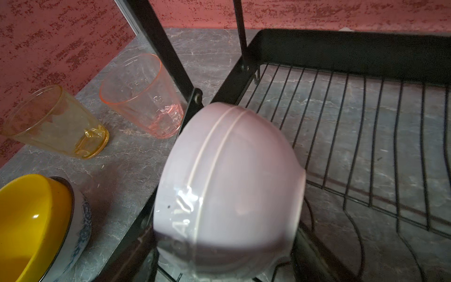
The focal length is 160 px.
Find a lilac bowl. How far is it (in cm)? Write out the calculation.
Location: (232, 171)
Endpoints: (160, 178), (300, 211)
Size in the image = sqrt((300 - 160)**2 + (211 - 178)**2) = 144 px
True size ~ 6.9 cm
Distance = focal length * true size / size in the image = 160 * 6.9 / 144 = 7.7 cm
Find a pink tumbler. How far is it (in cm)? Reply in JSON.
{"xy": [144, 97], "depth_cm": 17.7}
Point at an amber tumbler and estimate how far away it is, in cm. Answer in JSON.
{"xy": [56, 122], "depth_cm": 20.5}
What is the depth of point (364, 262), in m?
0.130
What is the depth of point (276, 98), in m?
0.226
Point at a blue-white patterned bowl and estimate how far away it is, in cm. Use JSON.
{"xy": [81, 220], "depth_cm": 16.7}
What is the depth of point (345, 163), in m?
0.168
